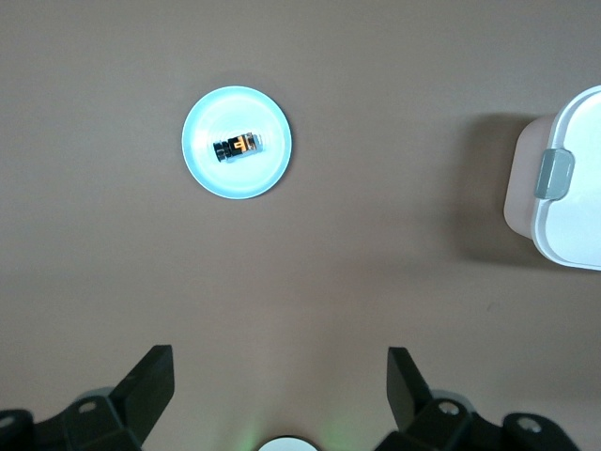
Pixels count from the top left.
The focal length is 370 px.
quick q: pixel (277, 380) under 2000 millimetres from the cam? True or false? true
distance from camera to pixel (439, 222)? about 63.8 centimetres
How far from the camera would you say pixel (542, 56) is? about 58.5 centimetres
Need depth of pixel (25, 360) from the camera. about 71.4 centimetres
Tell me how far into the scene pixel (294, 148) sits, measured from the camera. about 62.5 centimetres
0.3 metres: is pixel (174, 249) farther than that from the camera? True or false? true
